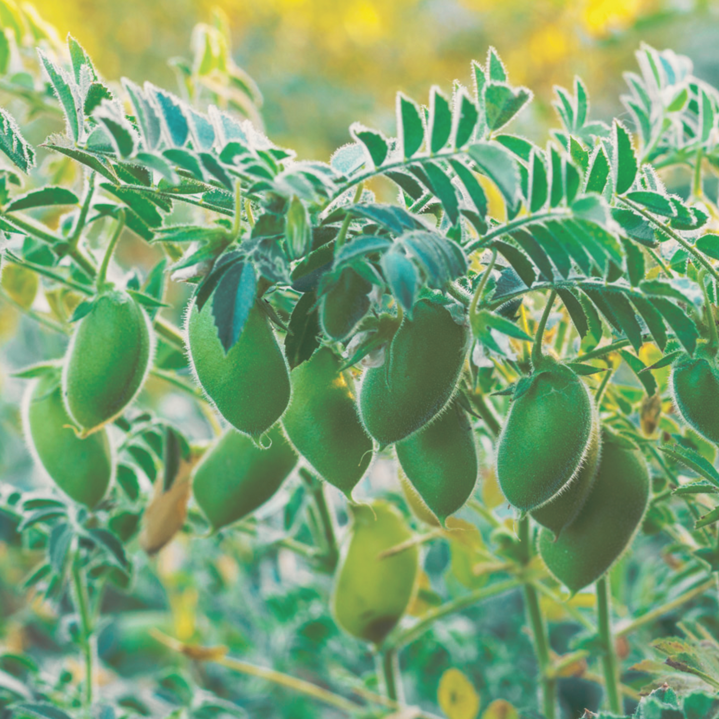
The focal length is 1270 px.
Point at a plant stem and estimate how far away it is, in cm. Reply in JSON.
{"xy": [85, 631], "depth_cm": 26.6}
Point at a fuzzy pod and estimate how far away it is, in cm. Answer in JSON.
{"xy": [601, 518], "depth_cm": 19.9}
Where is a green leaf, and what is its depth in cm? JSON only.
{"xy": [64, 95], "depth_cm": 18.1}
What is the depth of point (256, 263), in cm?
16.8
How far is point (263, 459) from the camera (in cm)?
21.4
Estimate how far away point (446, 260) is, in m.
0.17
